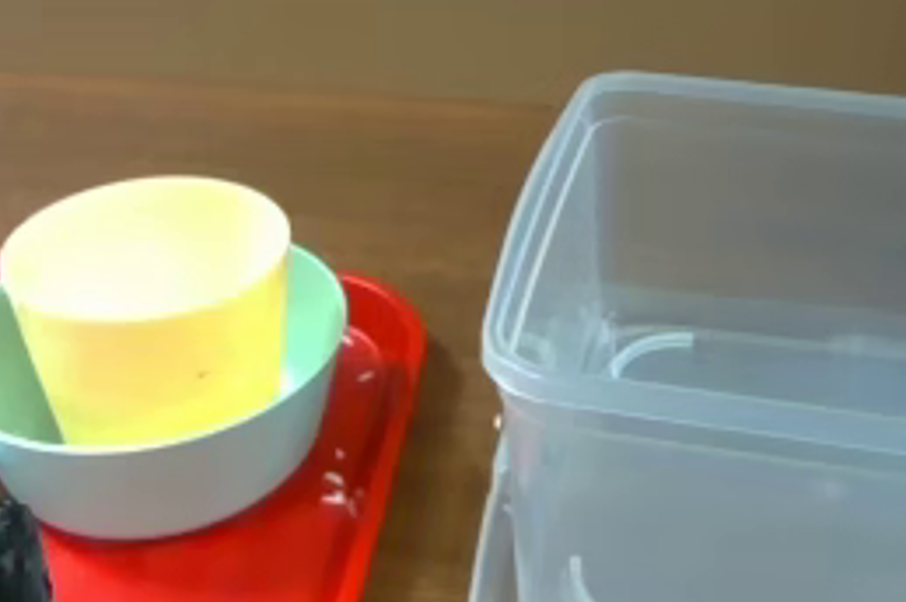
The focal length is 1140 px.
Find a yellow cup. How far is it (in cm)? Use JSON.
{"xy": [138, 267], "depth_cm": 32.0}
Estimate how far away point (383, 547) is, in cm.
33.6
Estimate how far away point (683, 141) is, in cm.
40.6
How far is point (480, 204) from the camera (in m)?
0.526
